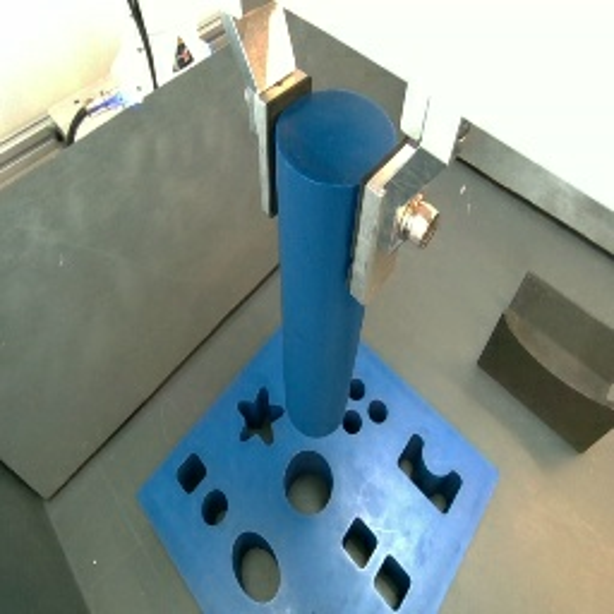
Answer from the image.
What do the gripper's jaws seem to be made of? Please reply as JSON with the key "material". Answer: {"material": "metal"}
The spot at (217,461) closer than the peg seen at (320,265)? Return JSON. Answer: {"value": false}
Give the depth of the blue block seen at (456,516) relative to the camera. (in centimetres) Round it. Return JSON. Answer: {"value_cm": 31}
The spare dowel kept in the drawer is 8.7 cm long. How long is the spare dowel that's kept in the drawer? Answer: The spare dowel in the drawer is 8.7 cm long.
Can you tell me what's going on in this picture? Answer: A gripper is holding an upright cylinder above a flat board that has variously shaped holes cut into it, with a dark block with a curved cutout off to the right.
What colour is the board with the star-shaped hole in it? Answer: The board is blue.
